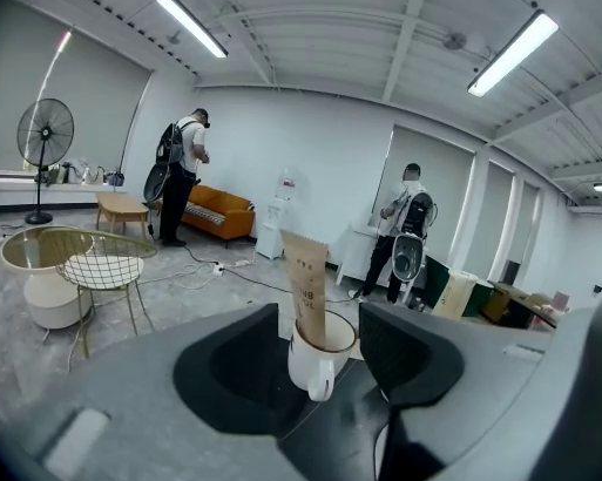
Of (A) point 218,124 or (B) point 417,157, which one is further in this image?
(A) point 218,124

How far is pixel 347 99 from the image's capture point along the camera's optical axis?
92.07 inches

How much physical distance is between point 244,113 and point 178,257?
9.025 feet

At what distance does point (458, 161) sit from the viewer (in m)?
2.152

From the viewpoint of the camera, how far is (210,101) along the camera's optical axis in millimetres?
2946

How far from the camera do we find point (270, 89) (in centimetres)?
262.0

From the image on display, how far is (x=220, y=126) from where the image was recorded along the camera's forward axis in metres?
2.970

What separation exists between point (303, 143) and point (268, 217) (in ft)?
4.456

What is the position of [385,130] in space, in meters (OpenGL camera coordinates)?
(1.333, 1.755, -2.317)

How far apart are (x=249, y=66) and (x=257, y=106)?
76.0cm

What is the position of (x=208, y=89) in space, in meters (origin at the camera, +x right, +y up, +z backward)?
(-2.165, 3.225, -2.923)

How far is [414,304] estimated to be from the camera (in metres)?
1.959

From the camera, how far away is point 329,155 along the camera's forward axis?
2601 mm

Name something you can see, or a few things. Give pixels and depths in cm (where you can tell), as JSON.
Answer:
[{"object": "tan flat tube", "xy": [306, 286]}, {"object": "cup", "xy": [320, 358], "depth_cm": 18.3}]

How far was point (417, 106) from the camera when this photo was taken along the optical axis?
190.8 cm

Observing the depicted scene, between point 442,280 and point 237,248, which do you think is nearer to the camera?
point 442,280

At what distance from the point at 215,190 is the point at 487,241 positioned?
4.937 meters
